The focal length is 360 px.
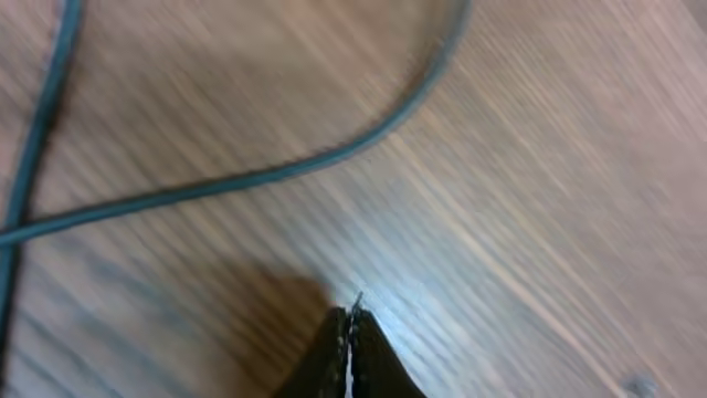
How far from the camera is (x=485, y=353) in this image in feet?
0.407

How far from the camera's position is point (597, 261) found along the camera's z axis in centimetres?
14.3

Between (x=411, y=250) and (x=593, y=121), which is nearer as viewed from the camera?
(x=411, y=250)

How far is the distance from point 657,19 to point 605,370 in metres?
0.164

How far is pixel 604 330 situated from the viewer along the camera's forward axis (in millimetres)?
139

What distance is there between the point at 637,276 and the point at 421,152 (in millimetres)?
108

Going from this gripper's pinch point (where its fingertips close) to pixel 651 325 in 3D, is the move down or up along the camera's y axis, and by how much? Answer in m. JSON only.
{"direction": "down", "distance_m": 0.018}

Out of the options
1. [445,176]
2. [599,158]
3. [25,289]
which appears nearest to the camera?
[25,289]

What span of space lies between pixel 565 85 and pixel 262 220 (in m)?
0.135

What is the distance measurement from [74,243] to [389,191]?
92 millimetres

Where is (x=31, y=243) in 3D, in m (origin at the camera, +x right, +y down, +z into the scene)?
(-0.085, 0.012, 0.093)

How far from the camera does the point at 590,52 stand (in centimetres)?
15.7

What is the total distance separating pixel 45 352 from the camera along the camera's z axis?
0.298 feet

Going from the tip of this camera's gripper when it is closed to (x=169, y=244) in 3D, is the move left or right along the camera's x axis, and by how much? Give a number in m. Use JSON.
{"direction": "left", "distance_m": 0.052}

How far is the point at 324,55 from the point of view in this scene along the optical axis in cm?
12.2

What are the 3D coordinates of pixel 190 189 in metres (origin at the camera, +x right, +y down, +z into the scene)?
(-0.048, -0.003, 0.104)

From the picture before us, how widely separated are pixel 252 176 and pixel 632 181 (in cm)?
15.8

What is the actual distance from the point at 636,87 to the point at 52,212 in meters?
0.227

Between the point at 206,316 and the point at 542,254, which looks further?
the point at 542,254

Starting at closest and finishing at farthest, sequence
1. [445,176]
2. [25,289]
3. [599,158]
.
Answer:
[25,289] → [445,176] → [599,158]

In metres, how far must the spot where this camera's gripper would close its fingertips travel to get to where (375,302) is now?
0.022

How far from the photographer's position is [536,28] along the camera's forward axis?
150mm

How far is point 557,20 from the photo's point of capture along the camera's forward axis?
154 millimetres

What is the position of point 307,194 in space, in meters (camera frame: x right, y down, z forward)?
(-0.015, -0.002, 0.114)

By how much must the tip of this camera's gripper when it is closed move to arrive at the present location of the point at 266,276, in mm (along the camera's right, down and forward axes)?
(-25, -10, 13)

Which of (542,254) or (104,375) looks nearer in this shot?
(104,375)

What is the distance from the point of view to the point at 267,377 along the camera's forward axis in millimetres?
104
